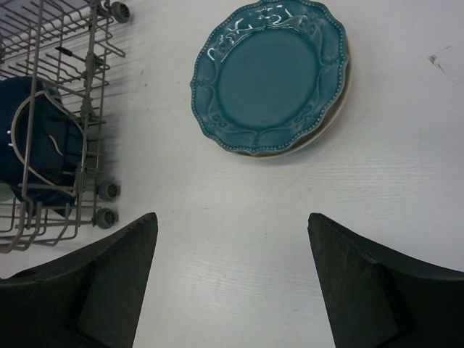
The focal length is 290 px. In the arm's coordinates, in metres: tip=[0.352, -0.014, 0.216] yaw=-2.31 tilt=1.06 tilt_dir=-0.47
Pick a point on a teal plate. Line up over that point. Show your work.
Teal plate: pixel (268, 80)
Going straight down, the gripper lands at: (312, 220)
Error right in the image: about -0.037 m
Error up in the image: about 0.174 m
Image right, in the arm's axes = (cos(yaw), sin(yaw)) = (cos(-2.31), sin(-2.31)) = (-0.674, -0.739)
Image up, in the arm's axes = (-sin(yaw), cos(yaw)) = (0.739, -0.674)
Move = error right * image right + error up * image up = -0.037 * (-0.674, -0.739) + 0.174 * (0.739, -0.674) = (0.154, -0.090) m
Goal = tip + move = (0.352, -0.014) + (0.154, -0.090) = (0.506, -0.104) m
Length of the move = sqrt(0.154^2 + (-0.090)^2) = 0.178 m
Lined up before the move (within 0.02 m)? 0.178 >= 0.02, so no
